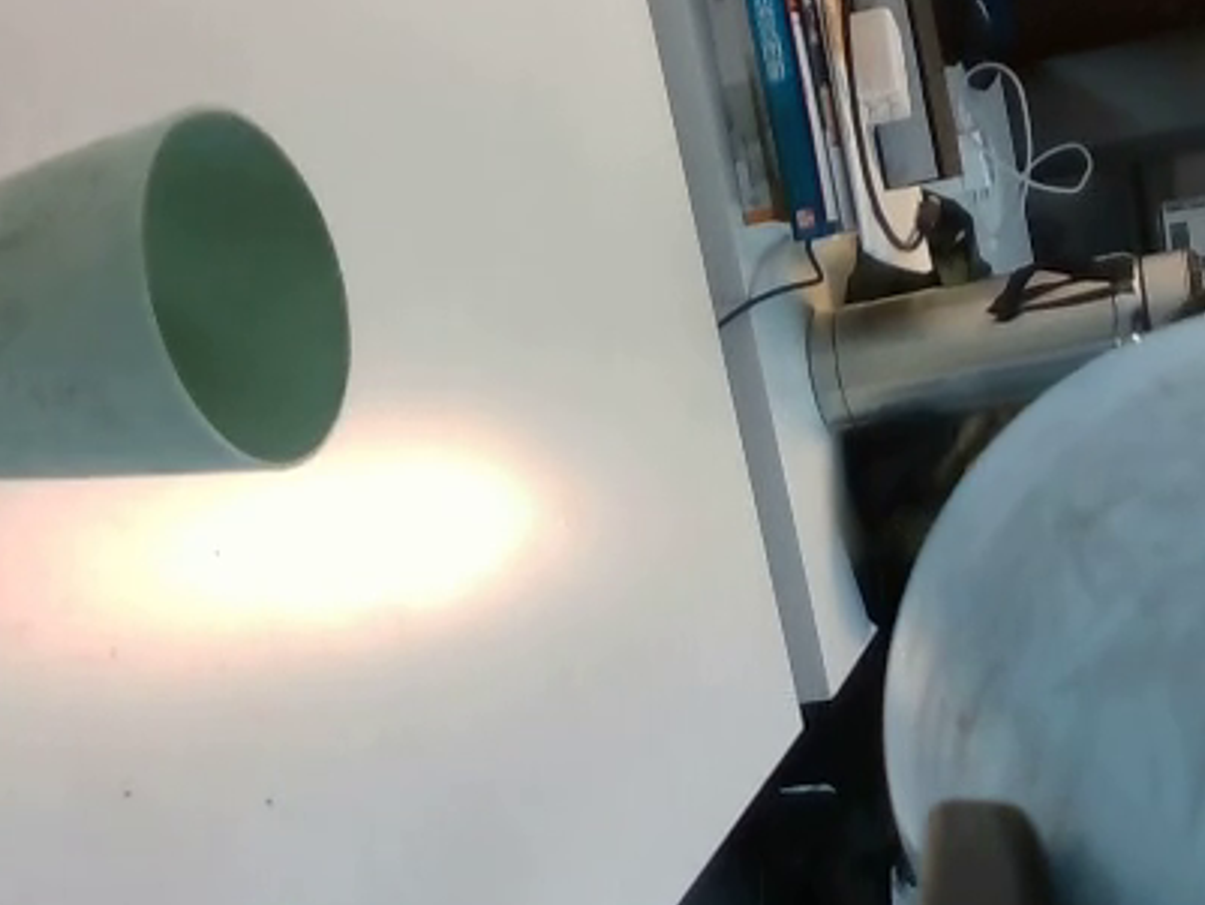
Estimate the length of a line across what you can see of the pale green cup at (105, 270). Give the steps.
Actual span ≈ 6.8 cm
Endpoints: (101, 143), (114, 474)
Apparent span = √((114 - 101)² + (474 - 143)²) = 331 px
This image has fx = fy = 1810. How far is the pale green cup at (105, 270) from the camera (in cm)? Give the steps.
Depth = focal length · actual span / apparent span = 1810 · 6.8 / 331 = 37.2 cm
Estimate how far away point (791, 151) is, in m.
0.970
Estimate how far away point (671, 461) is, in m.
0.873
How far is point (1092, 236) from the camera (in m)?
2.546
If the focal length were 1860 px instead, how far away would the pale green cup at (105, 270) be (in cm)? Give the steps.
Depth = focal length · actual span / apparent span = 1860 · 6.8 / 331 = 38.2 cm
